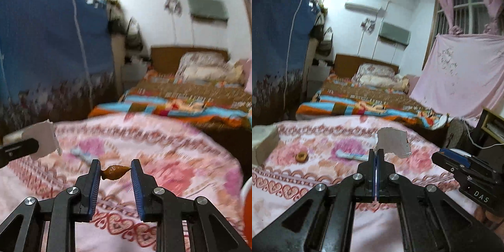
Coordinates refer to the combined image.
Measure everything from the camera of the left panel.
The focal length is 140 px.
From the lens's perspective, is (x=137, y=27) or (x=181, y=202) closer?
(x=181, y=202)

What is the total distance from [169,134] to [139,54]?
240.6 centimetres

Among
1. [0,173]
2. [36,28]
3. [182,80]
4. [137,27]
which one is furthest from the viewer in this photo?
[137,27]

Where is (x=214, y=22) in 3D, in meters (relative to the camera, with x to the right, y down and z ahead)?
(1.546, -1.713, 1.602)

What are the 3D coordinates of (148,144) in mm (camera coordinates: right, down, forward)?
(40, 32, 253)

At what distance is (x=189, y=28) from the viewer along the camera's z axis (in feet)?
6.000

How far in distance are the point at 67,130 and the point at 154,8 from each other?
102.99 inches

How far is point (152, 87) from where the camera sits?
1.341m

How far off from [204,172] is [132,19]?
8.943 feet

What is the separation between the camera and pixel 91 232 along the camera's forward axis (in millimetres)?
113

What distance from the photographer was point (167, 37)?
2040 millimetres

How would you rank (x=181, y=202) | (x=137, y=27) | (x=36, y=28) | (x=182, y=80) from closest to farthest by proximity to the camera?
1. (x=181, y=202)
2. (x=36, y=28)
3. (x=182, y=80)
4. (x=137, y=27)

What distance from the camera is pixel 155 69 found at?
2246 millimetres

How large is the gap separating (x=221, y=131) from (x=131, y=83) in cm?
176.5

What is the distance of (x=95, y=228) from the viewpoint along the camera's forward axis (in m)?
0.118

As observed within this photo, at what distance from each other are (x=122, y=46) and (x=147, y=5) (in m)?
0.954

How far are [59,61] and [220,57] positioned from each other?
6.550 ft

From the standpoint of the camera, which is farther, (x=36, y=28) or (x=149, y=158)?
(x=36, y=28)

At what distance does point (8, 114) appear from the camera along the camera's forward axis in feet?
2.170

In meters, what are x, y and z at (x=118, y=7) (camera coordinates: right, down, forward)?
(-0.069, -2.163, 1.969)

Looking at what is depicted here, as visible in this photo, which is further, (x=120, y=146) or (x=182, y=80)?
(x=182, y=80)

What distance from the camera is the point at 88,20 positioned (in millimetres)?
1147

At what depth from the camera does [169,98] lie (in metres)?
0.968
